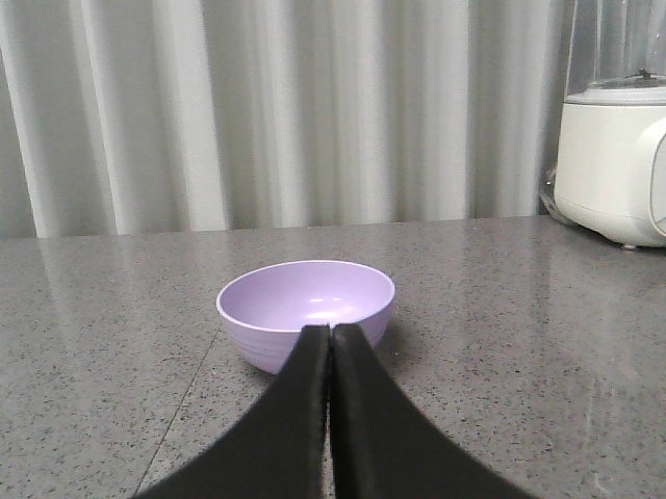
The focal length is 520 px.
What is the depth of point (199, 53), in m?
0.714
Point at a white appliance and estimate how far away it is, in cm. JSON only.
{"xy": [611, 156], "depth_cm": 57.9}
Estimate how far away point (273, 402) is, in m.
0.082
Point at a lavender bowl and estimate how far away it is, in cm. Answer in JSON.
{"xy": [264, 306], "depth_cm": 42.7}
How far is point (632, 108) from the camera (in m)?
0.555
